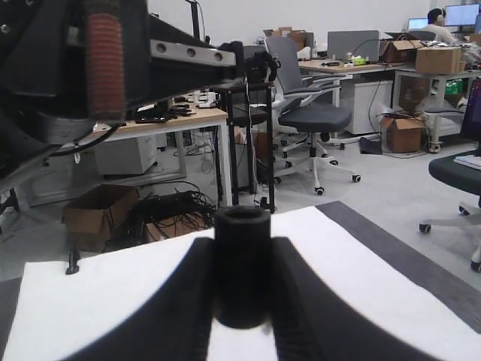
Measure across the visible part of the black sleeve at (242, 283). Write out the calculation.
True span: about 3.5 cm
Opposite edges: (242, 205), (242, 329)
Span in the image = 329 - 205 = 124 px
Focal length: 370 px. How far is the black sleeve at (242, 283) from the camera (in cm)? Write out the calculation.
Distance from the camera = focal length * true span / span in the image = 370 * 3.5 / 124 = 10.4 cm
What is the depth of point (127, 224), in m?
2.144
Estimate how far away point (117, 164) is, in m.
3.152
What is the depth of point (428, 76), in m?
3.154
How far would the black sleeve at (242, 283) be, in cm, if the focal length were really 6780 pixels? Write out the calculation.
Distance from the camera = focal length * true span / span in the image = 6780 * 3.5 / 124 = 191.4 cm
